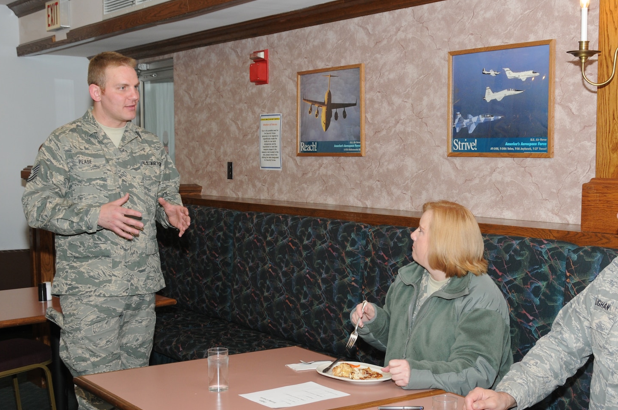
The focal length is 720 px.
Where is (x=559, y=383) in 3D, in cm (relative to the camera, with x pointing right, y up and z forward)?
(75, -53, 210)

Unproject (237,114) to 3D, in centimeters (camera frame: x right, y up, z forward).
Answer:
(-51, 65, 525)

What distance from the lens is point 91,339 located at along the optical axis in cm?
290

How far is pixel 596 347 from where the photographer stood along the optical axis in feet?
6.73

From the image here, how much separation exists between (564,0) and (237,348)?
234cm

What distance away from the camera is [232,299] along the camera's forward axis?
4.46 meters

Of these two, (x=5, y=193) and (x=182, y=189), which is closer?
(x=182, y=189)

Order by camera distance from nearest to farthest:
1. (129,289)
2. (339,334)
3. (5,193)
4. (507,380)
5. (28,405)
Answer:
(507,380), (129,289), (339,334), (28,405), (5,193)

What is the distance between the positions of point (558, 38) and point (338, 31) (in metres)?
1.55

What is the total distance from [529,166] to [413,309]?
1.19m

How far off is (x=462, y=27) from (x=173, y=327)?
94.9 inches

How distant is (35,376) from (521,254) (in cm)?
367

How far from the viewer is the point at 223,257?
14.9 feet

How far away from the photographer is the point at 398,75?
13.0ft

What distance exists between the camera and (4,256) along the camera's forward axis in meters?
6.76

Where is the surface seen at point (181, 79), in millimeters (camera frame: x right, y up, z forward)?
(-1009, 993, 5834)

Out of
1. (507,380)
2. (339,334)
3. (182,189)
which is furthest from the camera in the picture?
(182,189)

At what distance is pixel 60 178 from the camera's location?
292 cm

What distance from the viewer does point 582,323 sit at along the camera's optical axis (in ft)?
6.89

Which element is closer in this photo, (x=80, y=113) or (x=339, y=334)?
(x=339, y=334)

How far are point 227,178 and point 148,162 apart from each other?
2239mm

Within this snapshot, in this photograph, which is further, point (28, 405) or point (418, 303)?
point (28, 405)

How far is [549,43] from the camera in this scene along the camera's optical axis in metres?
3.19
